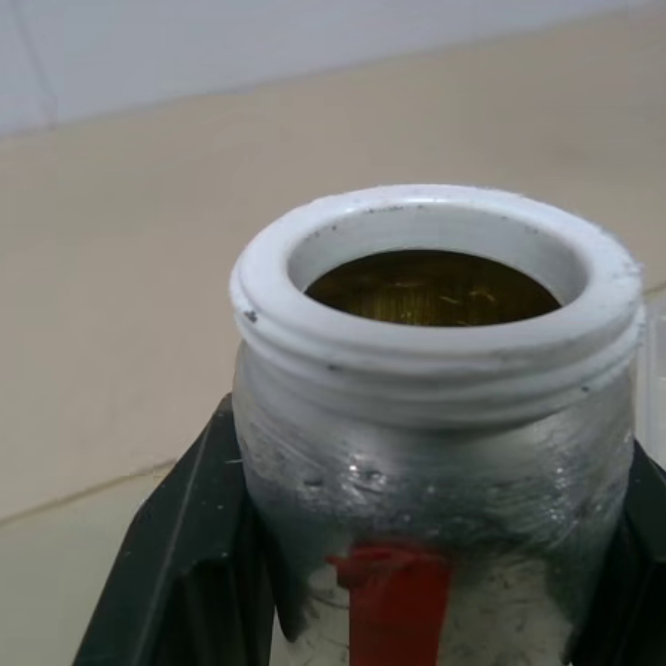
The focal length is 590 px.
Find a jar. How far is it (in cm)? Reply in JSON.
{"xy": [434, 419], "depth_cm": 5.2}
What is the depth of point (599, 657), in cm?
6.8
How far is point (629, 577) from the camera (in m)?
0.062
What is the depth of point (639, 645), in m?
0.064
